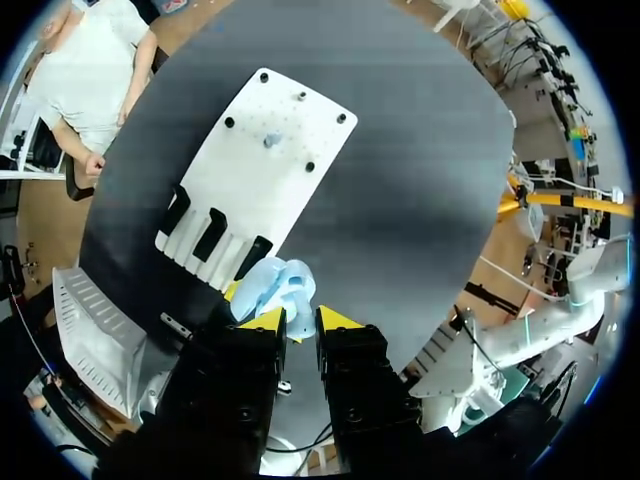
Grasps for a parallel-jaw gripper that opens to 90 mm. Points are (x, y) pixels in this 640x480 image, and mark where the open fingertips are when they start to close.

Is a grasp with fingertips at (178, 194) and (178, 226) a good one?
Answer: No

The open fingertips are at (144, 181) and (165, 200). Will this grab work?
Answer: No

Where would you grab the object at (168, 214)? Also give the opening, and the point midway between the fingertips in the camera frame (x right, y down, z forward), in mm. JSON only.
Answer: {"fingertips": [[167, 202], [190, 218]], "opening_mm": 42, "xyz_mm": [-167, -30, 235]}

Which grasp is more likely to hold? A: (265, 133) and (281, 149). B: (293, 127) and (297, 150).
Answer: A

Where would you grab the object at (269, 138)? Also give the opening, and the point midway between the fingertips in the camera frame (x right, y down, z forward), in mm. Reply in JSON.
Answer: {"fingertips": [[270, 129], [276, 153]], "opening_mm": 33, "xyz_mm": [-43, -112, 240]}

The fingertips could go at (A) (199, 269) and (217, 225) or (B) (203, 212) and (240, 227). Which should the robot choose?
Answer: B

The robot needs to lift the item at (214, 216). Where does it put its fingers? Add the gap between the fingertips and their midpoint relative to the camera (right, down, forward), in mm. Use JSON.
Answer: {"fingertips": [[200, 225], [229, 243]], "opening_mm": 44, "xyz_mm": [-116, 1, 245]}

